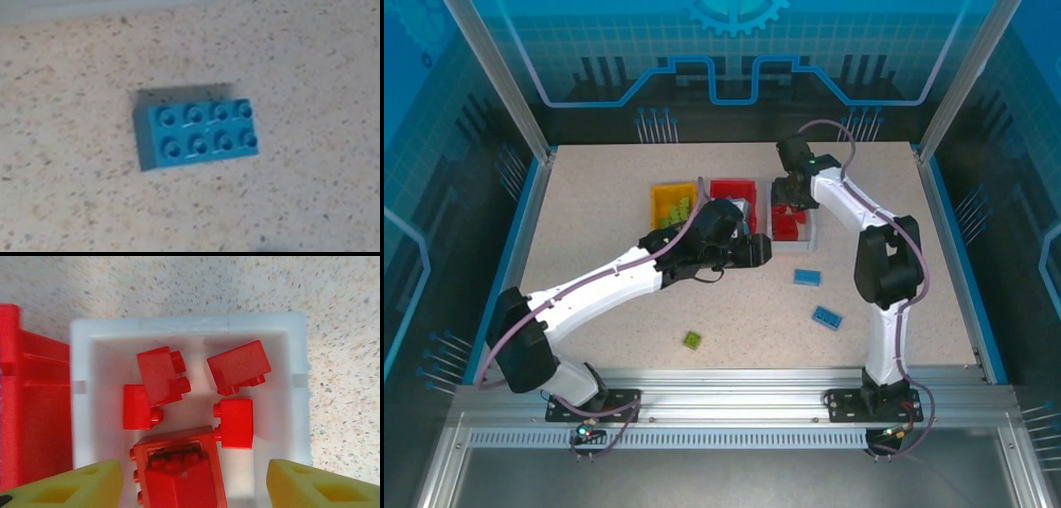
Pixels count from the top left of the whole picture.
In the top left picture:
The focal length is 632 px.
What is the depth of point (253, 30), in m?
0.381
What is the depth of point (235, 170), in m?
0.357
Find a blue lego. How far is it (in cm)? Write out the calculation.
Position in the image: (196, 133)
Edges: (193, 100), (199, 161)
Size in the image = √((199 − 193)² + (161 − 100)²) = 61 px
Physical size ≈ 3.1 cm
Distance = focal length × physical size / size in the image = 632 × 3.1 / 61 = 32.1 cm
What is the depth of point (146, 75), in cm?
33.7
